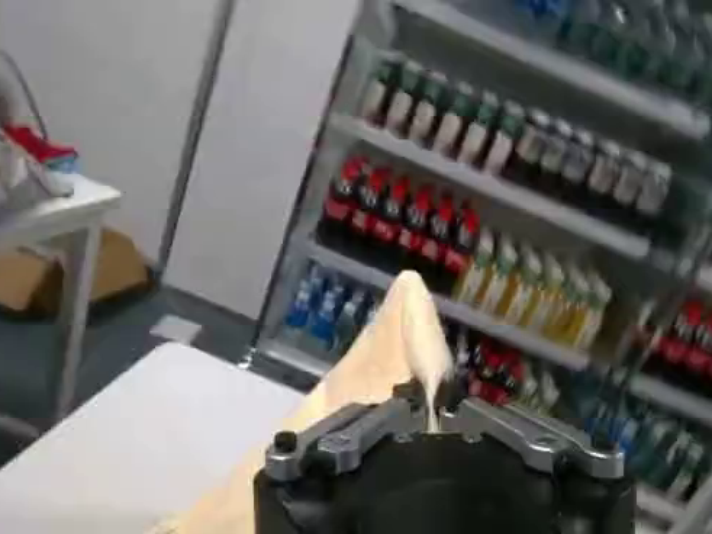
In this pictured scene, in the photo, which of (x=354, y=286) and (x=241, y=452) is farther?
(x=354, y=286)

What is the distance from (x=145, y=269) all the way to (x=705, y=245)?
211.1 centimetres

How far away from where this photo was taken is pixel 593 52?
1.21 meters

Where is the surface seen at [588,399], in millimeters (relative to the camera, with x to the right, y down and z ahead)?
(665, 380, 1306)

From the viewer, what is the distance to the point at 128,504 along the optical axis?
0.42 metres

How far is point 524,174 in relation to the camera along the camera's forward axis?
1.29m

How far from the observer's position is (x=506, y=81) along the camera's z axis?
57.85 inches

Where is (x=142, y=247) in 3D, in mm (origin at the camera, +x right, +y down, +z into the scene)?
(-940, -86, 2220)

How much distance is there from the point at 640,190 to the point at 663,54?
1.144 feet

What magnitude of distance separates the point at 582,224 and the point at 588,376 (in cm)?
44.7

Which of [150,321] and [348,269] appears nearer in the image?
[348,269]

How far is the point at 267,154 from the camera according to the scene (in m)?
2.02

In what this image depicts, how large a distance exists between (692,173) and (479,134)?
569mm

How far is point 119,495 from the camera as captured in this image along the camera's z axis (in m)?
0.43

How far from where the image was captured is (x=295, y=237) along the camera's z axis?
132.2 cm

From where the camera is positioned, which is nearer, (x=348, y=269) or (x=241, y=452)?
(x=241, y=452)

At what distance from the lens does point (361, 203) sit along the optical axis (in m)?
1.36

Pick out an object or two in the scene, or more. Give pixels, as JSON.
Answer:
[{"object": "cloth", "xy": [402, 344]}]
